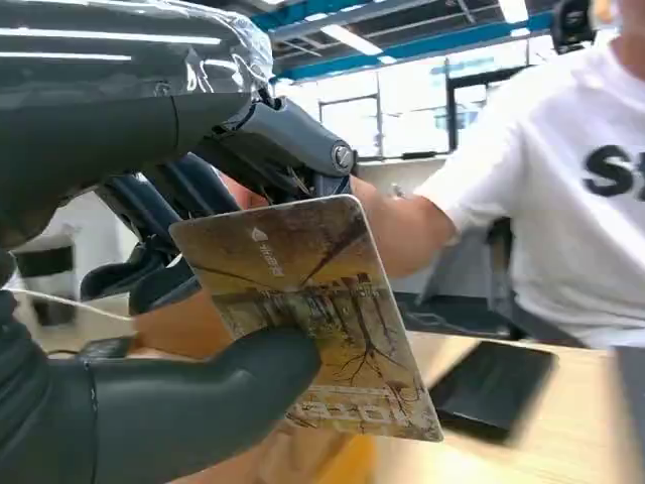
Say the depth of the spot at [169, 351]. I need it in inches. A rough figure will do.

about 12 in

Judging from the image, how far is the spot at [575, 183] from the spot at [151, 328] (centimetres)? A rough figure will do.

about 50 cm

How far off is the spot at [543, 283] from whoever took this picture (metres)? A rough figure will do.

about 0.60 m

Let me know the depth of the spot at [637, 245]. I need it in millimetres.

about 512 mm

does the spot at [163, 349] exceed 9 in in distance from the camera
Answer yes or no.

yes

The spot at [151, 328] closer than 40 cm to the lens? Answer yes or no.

yes

